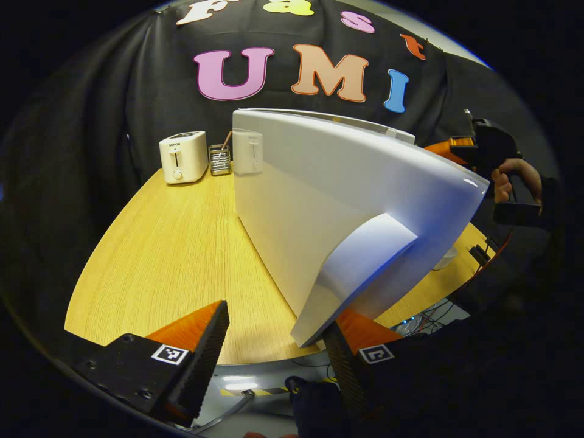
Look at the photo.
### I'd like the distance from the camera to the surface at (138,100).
The camera is 44.2cm from the surface at (138,100).

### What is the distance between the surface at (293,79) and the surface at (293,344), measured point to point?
My estimate is 89.6cm.

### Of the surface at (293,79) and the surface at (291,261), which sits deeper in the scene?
It's the surface at (293,79).

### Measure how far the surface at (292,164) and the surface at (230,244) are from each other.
~25.0cm

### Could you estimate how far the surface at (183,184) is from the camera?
The camera is 54.7cm from the surface at (183,184).

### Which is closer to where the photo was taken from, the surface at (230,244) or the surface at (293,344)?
The surface at (293,344) is closest.

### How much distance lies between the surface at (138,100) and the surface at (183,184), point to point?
It comes to 50.7cm.

